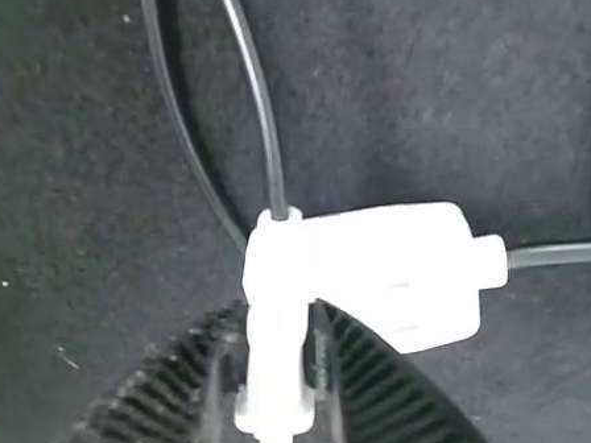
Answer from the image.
Who's closer to the camera, the spot at pixel (468, 356) or the spot at pixel (236, 44)? The spot at pixel (236, 44) is closer.
From this vantage point, how far off is the spot at pixel (326, 115)? (in centimetres) The depth is 12 centimetres.
What distance separates the spot at pixel (288, 111) from the camera? (in centimetres) The spot at pixel (288, 111) sits about 12 centimetres away.
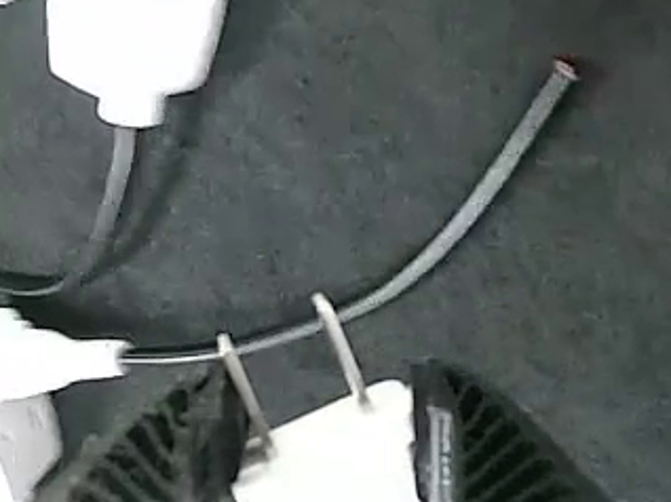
Who's closer to the camera, the spot at pixel (174, 201) or the spot at pixel (83, 5)? The spot at pixel (83, 5) is closer.
From this vantage point, how far off is the spot at pixel (125, 121)? (in centimetres) The depth is 20 centimetres.
What distance separates the spot at pixel (642, 205) from the camera? (in centimetres) The spot at pixel (642, 205) sits about 17 centimetres away.
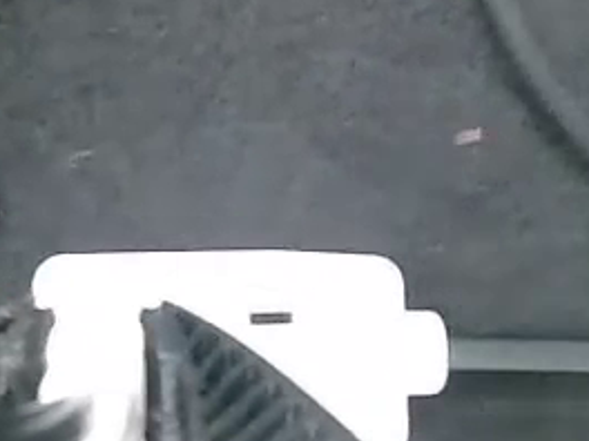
From this vantage point, how far off is the spot at pixel (41, 56)? (in centimetres) The depth is 15 centimetres.
What distance separates the spot at pixel (121, 157) from the camera? (in centimetres) The spot at pixel (121, 157) sits about 15 centimetres away.
